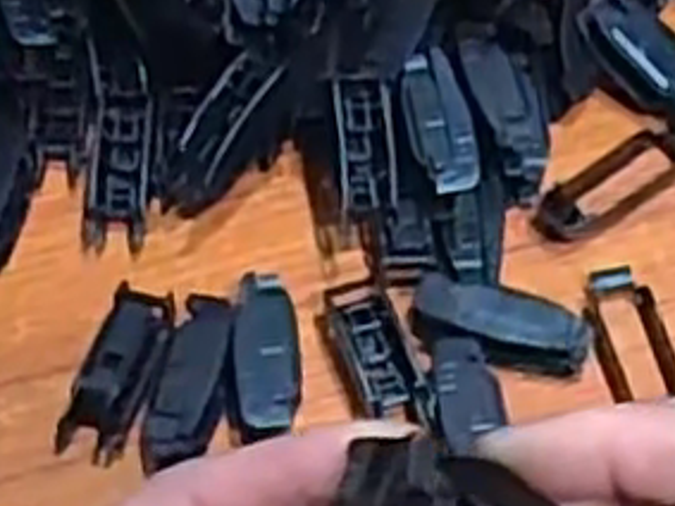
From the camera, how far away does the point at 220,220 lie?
17.75 inches

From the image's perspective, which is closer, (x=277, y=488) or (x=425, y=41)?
(x=277, y=488)

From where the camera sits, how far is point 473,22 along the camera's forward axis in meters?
0.448

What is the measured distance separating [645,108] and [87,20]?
0.564ft

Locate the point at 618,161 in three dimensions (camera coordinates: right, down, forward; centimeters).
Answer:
(8.4, -2.8, 45.6)

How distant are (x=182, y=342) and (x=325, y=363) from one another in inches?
1.59

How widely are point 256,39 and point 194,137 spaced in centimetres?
3.6

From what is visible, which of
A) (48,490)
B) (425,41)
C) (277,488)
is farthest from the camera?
(425,41)

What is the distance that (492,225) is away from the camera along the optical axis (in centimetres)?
43.0

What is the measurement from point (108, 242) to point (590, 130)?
5.87 inches

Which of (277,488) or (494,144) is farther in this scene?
(494,144)

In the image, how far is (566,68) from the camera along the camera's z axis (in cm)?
46.1

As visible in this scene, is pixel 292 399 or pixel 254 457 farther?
pixel 292 399

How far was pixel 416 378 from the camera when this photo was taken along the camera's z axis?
0.403 m

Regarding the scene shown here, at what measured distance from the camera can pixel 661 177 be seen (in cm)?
45.6

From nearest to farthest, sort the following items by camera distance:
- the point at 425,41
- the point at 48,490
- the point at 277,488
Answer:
the point at 277,488
the point at 48,490
the point at 425,41

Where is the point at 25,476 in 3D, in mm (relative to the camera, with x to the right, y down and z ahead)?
(-82, 59, 403)

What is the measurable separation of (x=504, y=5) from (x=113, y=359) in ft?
0.526

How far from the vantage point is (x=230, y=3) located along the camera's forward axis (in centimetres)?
43.0

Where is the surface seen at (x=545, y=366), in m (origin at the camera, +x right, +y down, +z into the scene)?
(0.057, 0.031, 0.415)

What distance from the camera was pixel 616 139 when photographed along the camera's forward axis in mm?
457

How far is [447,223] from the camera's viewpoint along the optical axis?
42.9cm

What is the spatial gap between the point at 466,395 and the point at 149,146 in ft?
0.402
